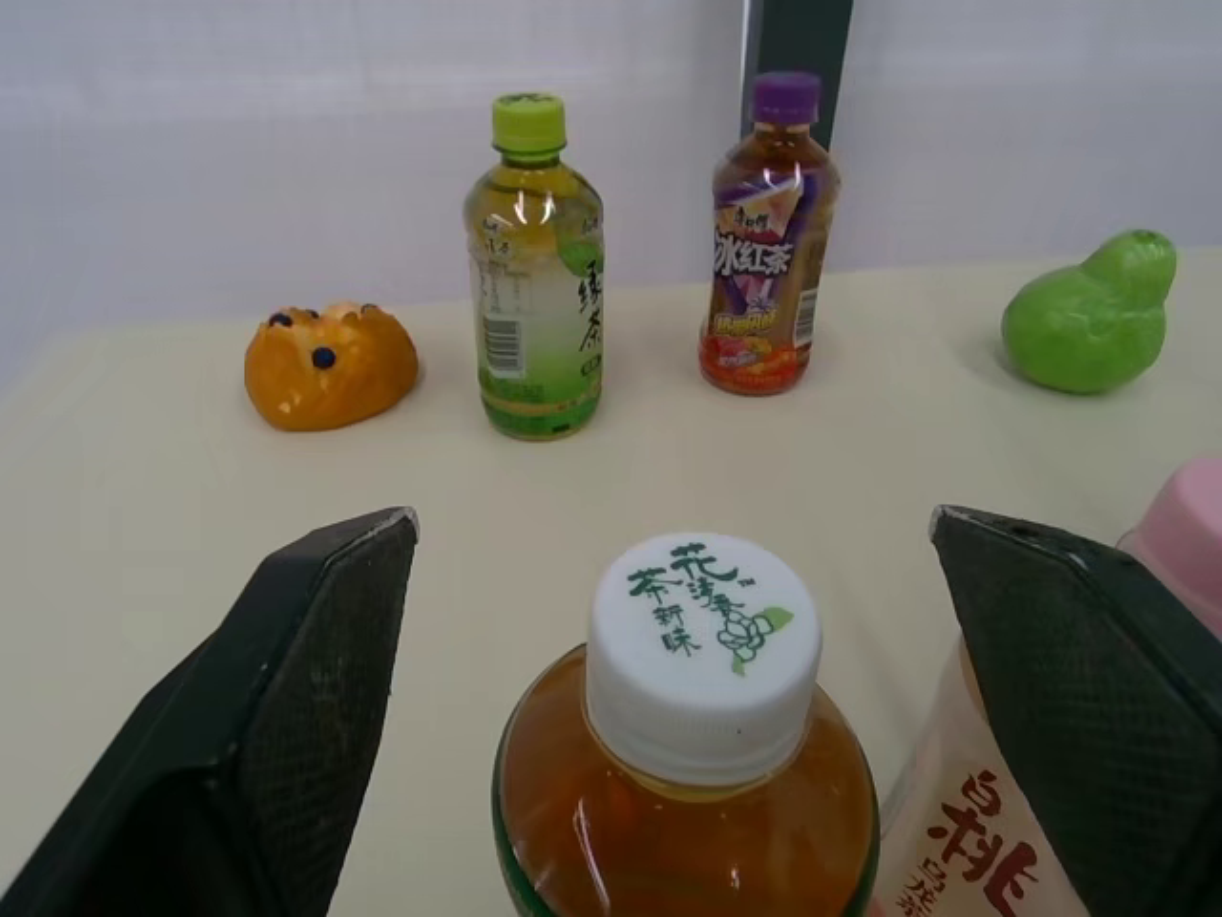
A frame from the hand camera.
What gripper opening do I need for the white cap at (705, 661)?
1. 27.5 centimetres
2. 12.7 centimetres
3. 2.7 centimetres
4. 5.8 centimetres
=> 3
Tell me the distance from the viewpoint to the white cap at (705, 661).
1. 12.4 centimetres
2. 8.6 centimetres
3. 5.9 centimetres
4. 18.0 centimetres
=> 2
